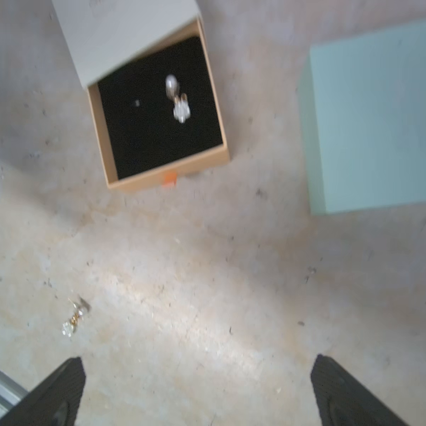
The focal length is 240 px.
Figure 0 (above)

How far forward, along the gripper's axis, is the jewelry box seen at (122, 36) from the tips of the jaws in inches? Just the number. 5.3
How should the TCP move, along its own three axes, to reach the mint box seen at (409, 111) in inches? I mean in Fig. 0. right by 4.4, up by 3.2 and forward by 3.2
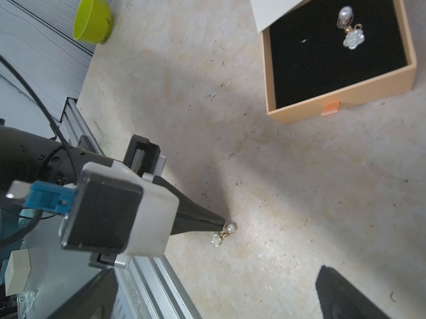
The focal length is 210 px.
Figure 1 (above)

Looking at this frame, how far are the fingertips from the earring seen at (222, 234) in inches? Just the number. 4.8
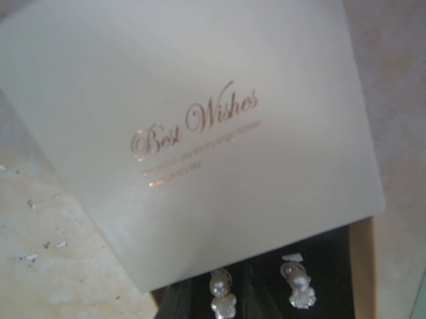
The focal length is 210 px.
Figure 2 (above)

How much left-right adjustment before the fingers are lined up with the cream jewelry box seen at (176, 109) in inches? left by 0.5
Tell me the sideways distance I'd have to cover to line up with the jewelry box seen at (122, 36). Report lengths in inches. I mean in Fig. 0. left by 2.2
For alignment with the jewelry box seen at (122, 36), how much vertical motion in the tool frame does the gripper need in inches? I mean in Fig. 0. up by 4.8
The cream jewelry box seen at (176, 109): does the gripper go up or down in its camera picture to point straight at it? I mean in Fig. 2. up
